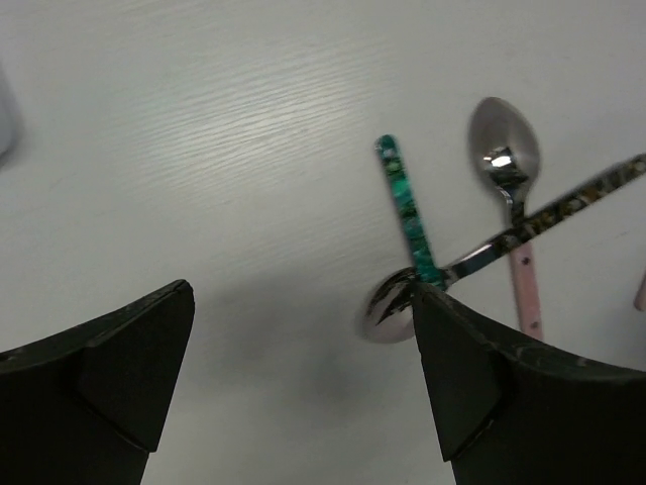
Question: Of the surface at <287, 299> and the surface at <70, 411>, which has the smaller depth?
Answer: the surface at <70, 411>

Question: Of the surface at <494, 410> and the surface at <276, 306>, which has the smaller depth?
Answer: the surface at <494, 410>

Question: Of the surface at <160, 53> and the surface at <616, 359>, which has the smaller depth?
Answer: the surface at <160, 53>

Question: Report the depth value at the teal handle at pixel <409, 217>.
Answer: approx. 0.247 metres

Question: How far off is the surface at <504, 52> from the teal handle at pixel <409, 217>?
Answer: approx. 0.122 metres

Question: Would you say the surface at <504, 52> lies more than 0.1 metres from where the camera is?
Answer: yes

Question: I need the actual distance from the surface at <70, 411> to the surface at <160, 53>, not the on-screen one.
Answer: approx. 0.217 metres

